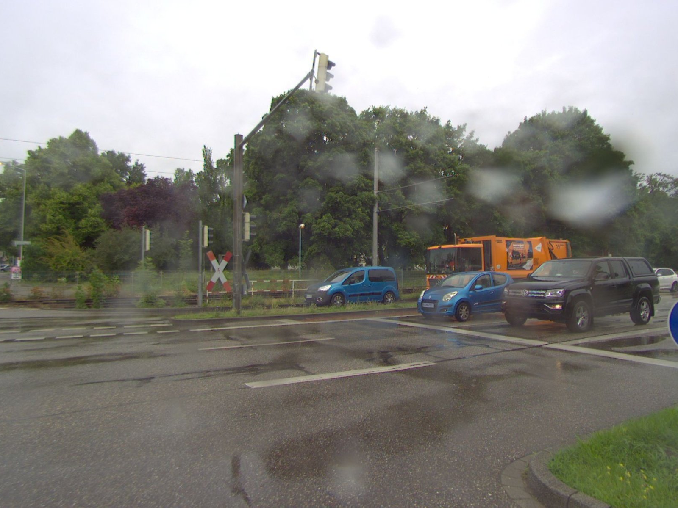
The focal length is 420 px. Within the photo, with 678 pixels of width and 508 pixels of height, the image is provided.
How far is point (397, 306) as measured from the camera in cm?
1607

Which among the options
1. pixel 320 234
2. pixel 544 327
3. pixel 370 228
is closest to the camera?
pixel 544 327

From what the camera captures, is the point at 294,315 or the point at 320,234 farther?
the point at 320,234

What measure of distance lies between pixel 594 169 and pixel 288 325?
5307 centimetres

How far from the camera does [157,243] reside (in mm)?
29280

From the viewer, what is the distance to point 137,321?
16.1 meters

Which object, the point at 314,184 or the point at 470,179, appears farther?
the point at 470,179

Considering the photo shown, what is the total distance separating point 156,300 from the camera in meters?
16.5

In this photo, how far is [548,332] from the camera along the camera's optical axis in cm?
973

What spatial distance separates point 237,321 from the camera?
1270 centimetres

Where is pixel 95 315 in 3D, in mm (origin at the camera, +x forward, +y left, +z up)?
(15656, 9249, -2230)

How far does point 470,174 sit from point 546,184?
671 inches

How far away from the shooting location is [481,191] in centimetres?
4007

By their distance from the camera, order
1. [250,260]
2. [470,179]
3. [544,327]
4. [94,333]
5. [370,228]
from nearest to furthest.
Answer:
[544,327] → [250,260] → [94,333] → [370,228] → [470,179]

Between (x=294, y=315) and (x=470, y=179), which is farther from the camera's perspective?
(x=470, y=179)

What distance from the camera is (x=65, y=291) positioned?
70.9 ft

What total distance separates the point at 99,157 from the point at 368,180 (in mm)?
34729

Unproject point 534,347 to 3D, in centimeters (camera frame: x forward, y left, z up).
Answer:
(1013, -470, -218)

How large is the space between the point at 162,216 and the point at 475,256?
86.9 feet

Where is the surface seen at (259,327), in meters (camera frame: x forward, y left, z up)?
(13.38, 2.56, -2.29)

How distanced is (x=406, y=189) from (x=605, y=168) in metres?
25.5

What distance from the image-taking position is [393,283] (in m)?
19.1

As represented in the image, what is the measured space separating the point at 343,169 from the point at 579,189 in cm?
2857
